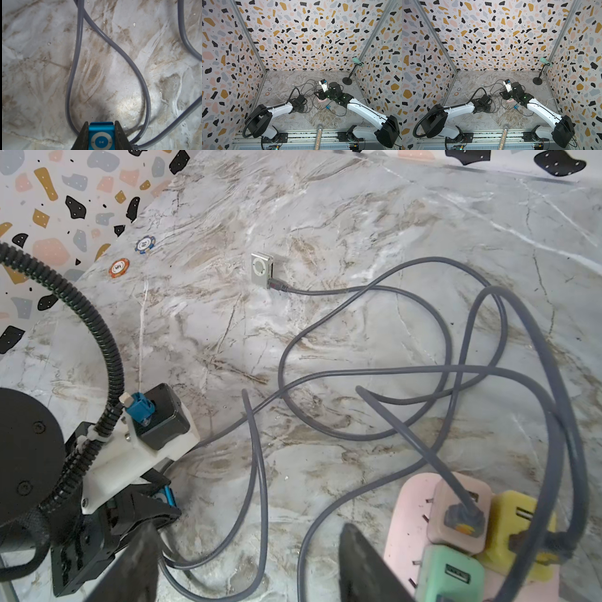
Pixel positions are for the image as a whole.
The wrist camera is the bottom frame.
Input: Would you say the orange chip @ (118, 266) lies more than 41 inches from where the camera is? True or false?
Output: false
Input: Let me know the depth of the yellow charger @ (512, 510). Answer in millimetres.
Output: It's about 213 millimetres away.
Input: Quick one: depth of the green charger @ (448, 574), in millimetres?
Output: Somewhere near 202 millimetres.
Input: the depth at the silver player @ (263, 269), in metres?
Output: 0.403 metres.
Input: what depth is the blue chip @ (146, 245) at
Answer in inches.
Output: The camera is 20.3 inches from the blue chip @ (146, 245).
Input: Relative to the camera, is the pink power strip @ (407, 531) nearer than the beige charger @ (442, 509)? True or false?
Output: false
